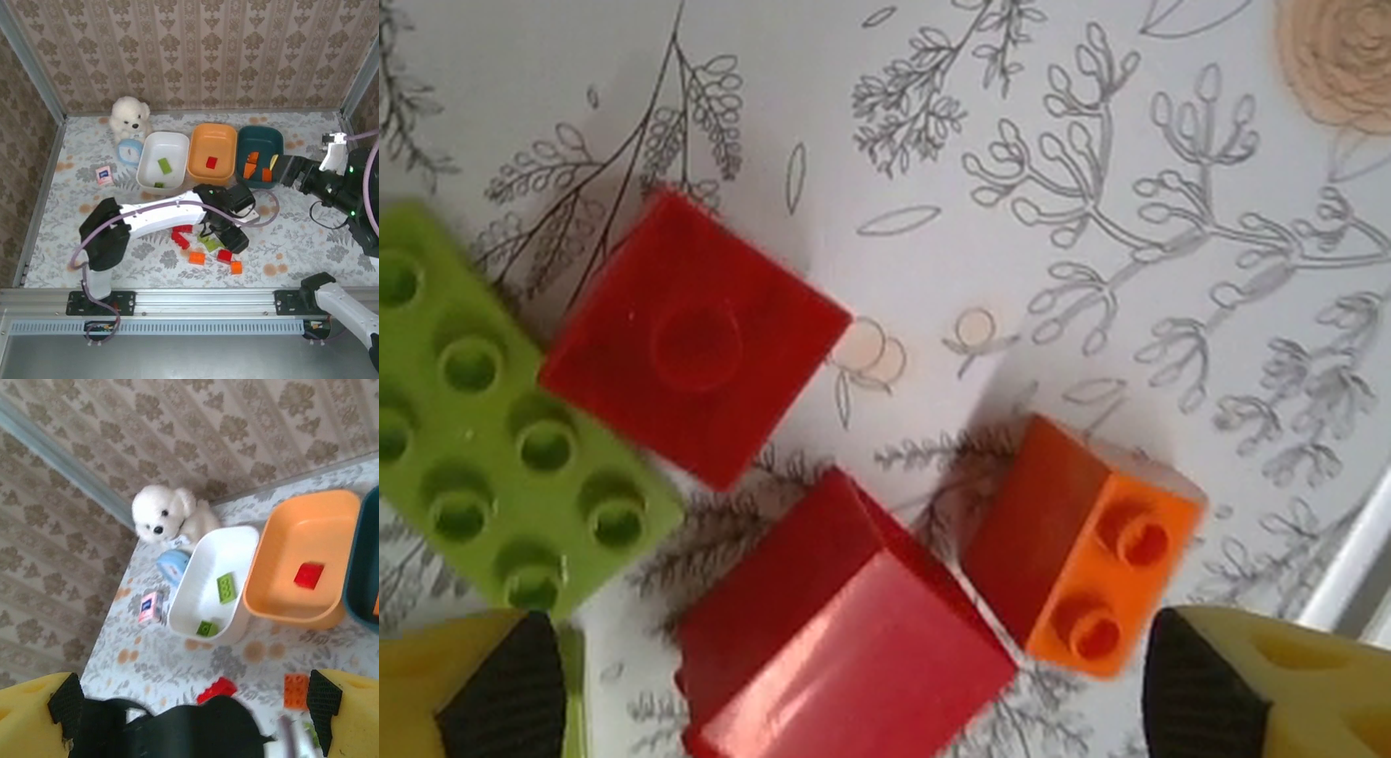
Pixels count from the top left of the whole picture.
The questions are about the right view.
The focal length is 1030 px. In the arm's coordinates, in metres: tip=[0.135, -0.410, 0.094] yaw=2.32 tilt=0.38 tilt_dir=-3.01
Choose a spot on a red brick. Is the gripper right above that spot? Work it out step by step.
Red brick: at (851, 665)
Going straight down, the gripper lands at: (765, 473)
Error right in the image ~ 0.011 m
Error up in the image ~ -0.026 m
Image right, in the arm's axes = (cos(yaw), sin(yaw)) = (cos(2.32), sin(2.32)) = (-0.681, 0.732)
Image up, in the arm's axes = (-sin(yaw), cos(yaw)) = (-0.732, -0.681)
Move = error right * image right + error up * image up = 0.011 * (-0.681, 0.732) + (-0.026) * (-0.732, -0.681) = (0.012, 0.026) m
Target = tip + move = (0.135, -0.410) + (0.012, 0.026) = (0.147, -0.384) m
Length of the move = sqrt(0.012**2 + 0.026**2) = 0.029 m
Lined up (within 0.02 m)? 0.029 >= 0.02, so no
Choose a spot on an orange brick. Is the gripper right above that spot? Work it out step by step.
Orange brick: at (1088, 541)
Going straight down, the gripper lands at: (765, 473)
Error right in the image ~ 0.049 m
Error up in the image ~ -0.014 m
Image right, in the arm's axes = (cos(yaw), sin(yaw)) = (cos(2.32), sin(2.32)) = (-0.681, 0.732)
Image up, in the arm's axes = (-sin(yaw), cos(yaw)) = (-0.732, -0.681)
Move = error right * image right + error up * image up = 0.049 * (-0.681, 0.732) + (-0.014) * (-0.732, -0.681) = (-0.023, 0.045) m
Target = tip + move = (0.135, -0.410) + (-0.023, 0.045) = (0.112, -0.365) m
Length of the move = sqrt((-0.023)**2 + 0.045**2) = 0.051 m
Lined up (within 0.02 m)? 0.051 >= 0.02, so no
